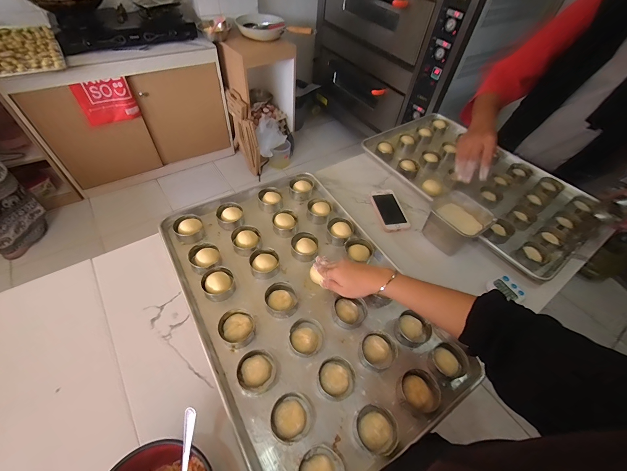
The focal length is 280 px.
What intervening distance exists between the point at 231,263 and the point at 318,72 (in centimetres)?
206.7

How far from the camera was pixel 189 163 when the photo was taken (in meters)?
1.899

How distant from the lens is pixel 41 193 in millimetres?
1533

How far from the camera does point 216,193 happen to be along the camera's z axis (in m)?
1.852

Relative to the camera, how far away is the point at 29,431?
1.475ft

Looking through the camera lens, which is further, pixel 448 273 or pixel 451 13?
pixel 451 13

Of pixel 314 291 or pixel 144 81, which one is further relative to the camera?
pixel 144 81

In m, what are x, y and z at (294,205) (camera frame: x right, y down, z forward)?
(-0.049, -0.078, 0.714)

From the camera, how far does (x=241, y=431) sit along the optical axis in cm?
40.9

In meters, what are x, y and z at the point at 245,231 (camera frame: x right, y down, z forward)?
(-0.147, -0.009, 0.602)

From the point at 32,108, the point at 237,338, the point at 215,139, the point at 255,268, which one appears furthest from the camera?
the point at 215,139

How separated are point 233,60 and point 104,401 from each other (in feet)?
5.428

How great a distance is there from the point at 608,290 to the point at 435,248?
56.62 inches

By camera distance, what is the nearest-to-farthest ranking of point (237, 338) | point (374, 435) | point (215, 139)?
1. point (374, 435)
2. point (237, 338)
3. point (215, 139)

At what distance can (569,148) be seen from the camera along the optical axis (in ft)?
2.364

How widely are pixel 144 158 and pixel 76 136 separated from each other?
1.062 feet

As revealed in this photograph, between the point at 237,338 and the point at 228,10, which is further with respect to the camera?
the point at 228,10

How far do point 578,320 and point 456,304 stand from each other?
4.907 feet

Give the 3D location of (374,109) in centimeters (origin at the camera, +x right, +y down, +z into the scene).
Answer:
(41.3, -85.0, 187.7)

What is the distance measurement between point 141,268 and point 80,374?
234 millimetres

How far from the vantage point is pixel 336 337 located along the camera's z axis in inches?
19.98

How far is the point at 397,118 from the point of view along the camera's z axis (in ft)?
5.780

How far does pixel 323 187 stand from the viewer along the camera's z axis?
72.6 cm
